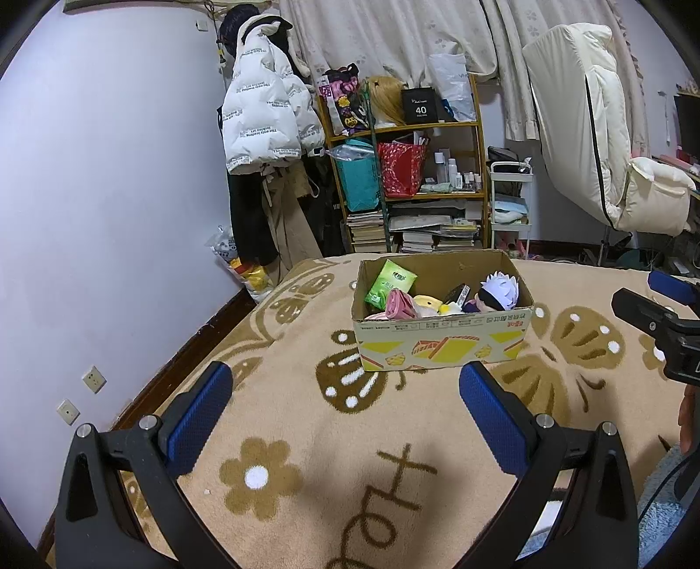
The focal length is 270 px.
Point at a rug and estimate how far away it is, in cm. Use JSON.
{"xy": [329, 463], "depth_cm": 27.8}
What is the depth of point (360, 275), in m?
0.411
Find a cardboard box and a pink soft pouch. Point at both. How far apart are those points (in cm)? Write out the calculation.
Cardboard box: pixel (487, 336), depth ≈ 32.0 cm
Pink soft pouch: pixel (399, 305), depth ≈ 32.1 cm
Gap across the image ≈ 13.0 cm
Depth gap = 32.1 - 32.0 = 0.1 cm
Distance = √(gap across the image² + depth gap²) = √(13.0² + 0.1²) = 13.0 cm
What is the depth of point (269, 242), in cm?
123.8
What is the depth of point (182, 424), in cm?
6.3
